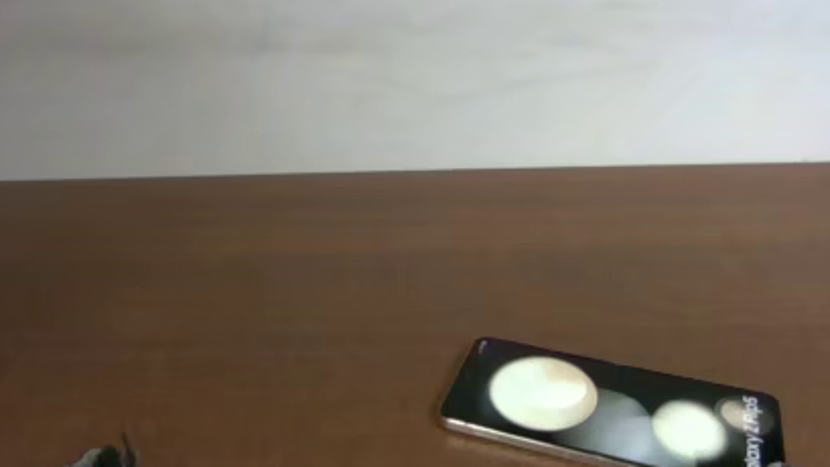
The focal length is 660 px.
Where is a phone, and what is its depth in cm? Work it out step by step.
Position in the image: (636, 421)
Edge pixels: (455, 381), (782, 451)
Size in pixels = √((782 − 455)² + (451 − 381)²) = 334 px
Real size ≈ 16.5 cm
Distance = focal length × real size / size in pixels = 660 × 16.5 / 334 = 32.6 cm
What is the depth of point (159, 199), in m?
0.594
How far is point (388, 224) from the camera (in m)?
0.538
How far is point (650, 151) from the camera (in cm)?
61.5
